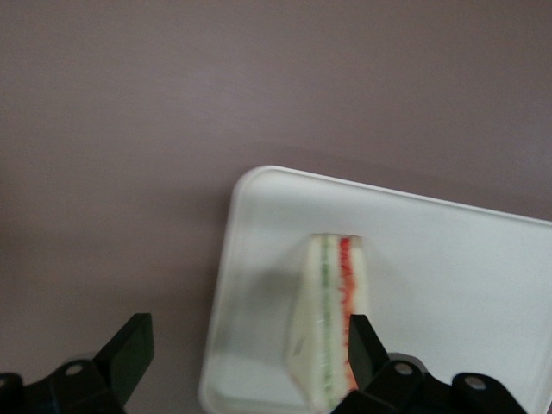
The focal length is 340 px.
Operator: Robot, is the tray at (x=448, y=250) under 500 mm from your finger tips?
Robot: Yes.
